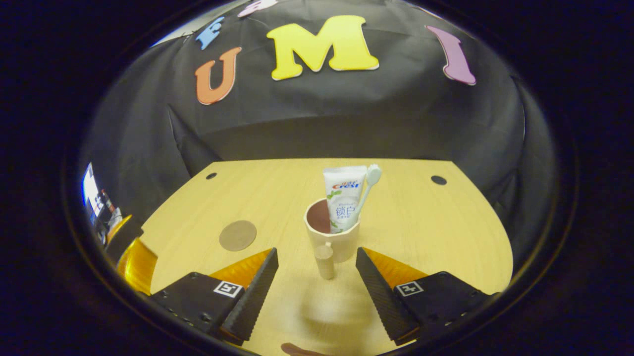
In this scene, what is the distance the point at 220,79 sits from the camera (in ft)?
1.40

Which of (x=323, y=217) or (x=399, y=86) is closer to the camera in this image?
(x=323, y=217)

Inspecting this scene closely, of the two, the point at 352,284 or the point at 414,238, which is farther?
the point at 414,238

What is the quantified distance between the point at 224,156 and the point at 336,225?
69.3 cm

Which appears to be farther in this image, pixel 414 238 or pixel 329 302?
pixel 414 238

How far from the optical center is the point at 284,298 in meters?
0.18

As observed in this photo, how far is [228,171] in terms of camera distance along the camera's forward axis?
1.944 feet

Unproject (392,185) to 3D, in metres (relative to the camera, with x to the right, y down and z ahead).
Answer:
(0.200, 0.009, 0.400)

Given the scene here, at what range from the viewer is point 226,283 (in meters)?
0.06

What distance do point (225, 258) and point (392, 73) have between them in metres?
0.67

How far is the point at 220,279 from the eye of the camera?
7.2cm

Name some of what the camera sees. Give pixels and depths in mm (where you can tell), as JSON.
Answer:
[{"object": "coaster", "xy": [238, 235], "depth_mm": 300}, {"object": "cup", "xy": [332, 232]}]

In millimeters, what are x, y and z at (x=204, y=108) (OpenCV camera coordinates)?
(-530, -389, 514)

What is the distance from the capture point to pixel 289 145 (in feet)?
1.86

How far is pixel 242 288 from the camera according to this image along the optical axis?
64 millimetres

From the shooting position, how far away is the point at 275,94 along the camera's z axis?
0.45 m

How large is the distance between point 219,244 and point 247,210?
131 millimetres

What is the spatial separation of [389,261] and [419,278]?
0.03 metres
